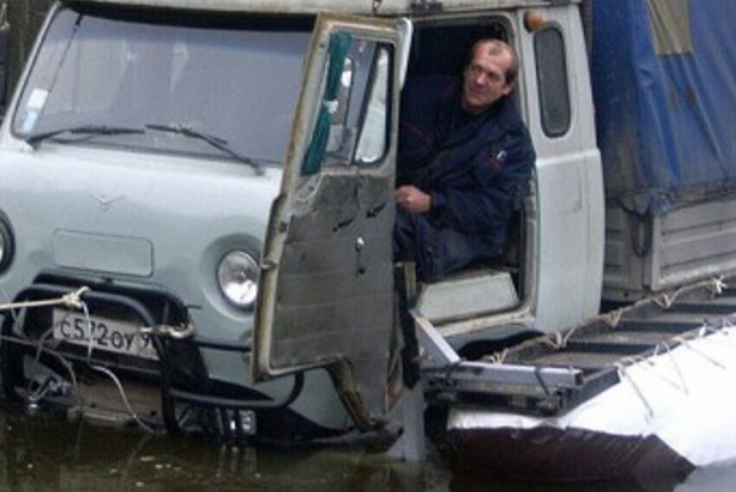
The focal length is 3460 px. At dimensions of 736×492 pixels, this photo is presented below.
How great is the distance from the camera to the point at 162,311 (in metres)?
15.0

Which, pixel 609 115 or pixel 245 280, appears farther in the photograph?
pixel 609 115

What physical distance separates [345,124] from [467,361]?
4.70ft

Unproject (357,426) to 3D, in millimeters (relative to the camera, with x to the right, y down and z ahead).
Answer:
(-46, 803, 15429)

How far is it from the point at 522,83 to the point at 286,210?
254 cm

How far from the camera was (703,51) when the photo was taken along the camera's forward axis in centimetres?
1850

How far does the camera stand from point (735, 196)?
19.2 m

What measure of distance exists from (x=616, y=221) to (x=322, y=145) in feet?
12.8

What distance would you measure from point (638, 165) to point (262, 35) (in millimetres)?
2864

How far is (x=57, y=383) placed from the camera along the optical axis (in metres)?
15.9

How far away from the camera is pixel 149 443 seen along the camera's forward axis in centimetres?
1633

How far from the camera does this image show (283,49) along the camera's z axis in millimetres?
15374

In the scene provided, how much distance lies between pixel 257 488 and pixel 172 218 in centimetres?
137

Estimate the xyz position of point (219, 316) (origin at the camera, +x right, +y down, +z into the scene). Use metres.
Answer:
(-0.63, 0.30, 14.79)

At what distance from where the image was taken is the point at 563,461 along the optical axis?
15083 millimetres

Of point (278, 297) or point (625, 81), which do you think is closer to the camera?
point (278, 297)

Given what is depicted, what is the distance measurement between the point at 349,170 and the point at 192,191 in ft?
2.38

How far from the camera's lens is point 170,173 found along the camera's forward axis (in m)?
15.1

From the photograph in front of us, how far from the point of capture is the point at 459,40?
17.0 m

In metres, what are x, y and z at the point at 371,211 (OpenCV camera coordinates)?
(0.02, -0.15, 14.82)
